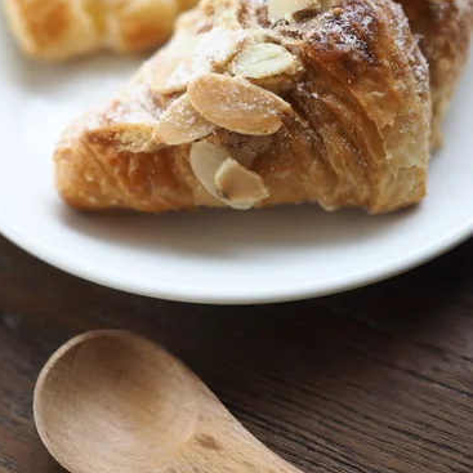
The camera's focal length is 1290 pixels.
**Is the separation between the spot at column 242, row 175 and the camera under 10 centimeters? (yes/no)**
No

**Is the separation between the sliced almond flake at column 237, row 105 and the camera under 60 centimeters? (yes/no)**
Yes

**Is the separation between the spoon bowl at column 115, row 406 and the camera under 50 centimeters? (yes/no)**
Yes

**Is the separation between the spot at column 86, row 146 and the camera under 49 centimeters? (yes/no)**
Yes

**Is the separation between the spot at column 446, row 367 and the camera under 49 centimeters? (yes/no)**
Yes

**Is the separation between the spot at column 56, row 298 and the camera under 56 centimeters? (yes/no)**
Yes

